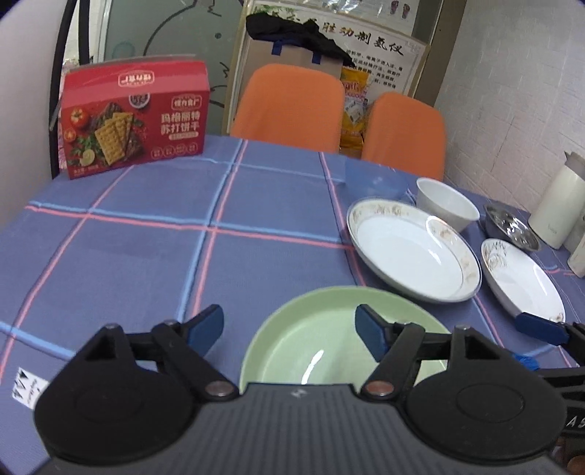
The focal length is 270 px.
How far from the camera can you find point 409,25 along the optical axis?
959mm

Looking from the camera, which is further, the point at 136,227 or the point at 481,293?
the point at 481,293

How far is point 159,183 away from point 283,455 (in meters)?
0.35

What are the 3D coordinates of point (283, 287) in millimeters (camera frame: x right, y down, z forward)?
(-17, 38, 233)

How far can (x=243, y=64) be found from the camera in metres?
1.00

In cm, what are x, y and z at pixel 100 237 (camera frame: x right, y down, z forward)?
(-20.4, -0.5, 22.0)

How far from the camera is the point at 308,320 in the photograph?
0.655 ft

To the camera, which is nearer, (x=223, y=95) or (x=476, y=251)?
(x=476, y=251)

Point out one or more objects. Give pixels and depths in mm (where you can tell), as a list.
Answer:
- red cracker box (135, 117): 296 mm
- blue bowl (377, 179): 393 mm
- cream thermos (556, 205)
- blue checked tablecloth (146, 256): 221 mm
- pale green plate (322, 340): 193 mm
- floral white plate (523, 278): 325 mm

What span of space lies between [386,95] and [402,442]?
1050 millimetres

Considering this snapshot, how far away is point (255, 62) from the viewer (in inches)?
37.82

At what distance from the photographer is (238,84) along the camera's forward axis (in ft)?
3.55

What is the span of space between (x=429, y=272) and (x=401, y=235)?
0.207ft

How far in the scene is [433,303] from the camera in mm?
230

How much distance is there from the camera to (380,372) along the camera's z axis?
2.70 inches

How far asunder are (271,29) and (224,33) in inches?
13.26

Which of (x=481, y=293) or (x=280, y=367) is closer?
(x=280, y=367)

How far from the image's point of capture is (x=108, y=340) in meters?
0.07
